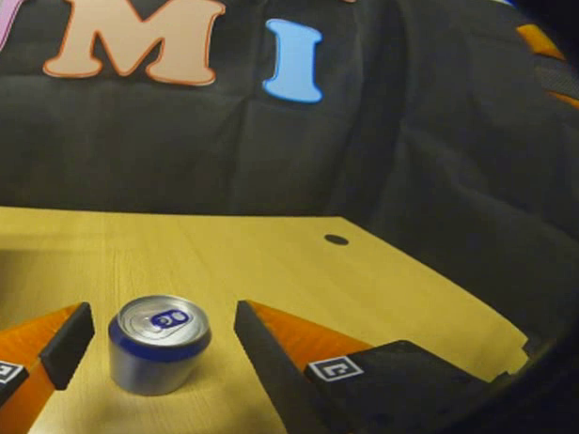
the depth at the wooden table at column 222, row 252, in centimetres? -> 50.3 centimetres
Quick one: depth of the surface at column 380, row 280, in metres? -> 0.567 metres
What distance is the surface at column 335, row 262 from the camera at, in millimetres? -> 590 millimetres
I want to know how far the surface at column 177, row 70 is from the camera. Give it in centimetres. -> 51.4 centimetres
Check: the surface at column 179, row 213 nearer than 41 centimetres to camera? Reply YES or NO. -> NO
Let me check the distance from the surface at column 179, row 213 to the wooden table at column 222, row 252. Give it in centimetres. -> 21.9 centimetres
